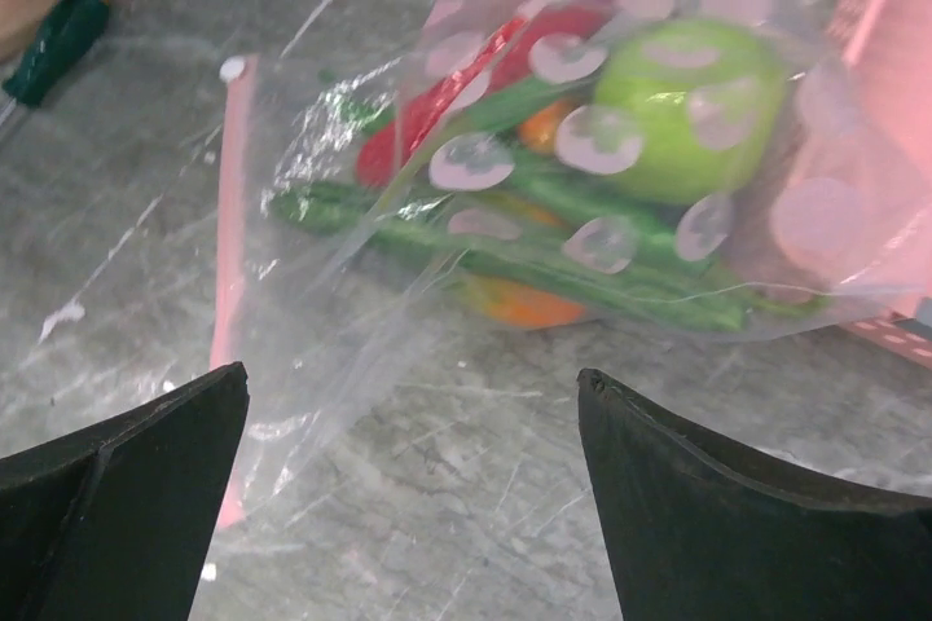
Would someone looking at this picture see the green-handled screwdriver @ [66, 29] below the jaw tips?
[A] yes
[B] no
[B]
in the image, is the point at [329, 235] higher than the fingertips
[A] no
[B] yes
[B]
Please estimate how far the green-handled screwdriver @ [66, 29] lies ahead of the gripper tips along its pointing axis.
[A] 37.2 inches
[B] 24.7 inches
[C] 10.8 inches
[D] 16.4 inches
[C]
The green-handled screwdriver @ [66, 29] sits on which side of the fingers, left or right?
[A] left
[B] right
[A]
